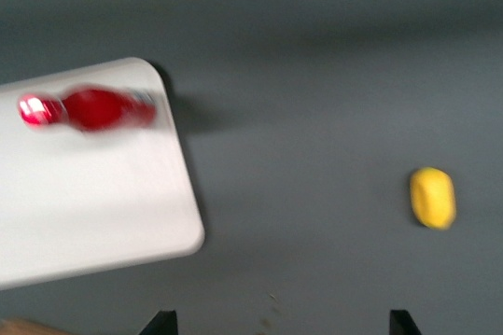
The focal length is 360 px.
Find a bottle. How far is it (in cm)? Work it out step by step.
Location: (89, 108)
Opposite edges: (86, 86), (86, 131)
Size in the image = 131 - 86 = 45 px
Physical size: about 4.2 cm
Depth = focal length * physical size / size in the image = 360 * 4.2 / 45 = 33.6 cm
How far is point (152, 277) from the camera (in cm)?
52.6
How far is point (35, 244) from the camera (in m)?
0.513
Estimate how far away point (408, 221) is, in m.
0.501
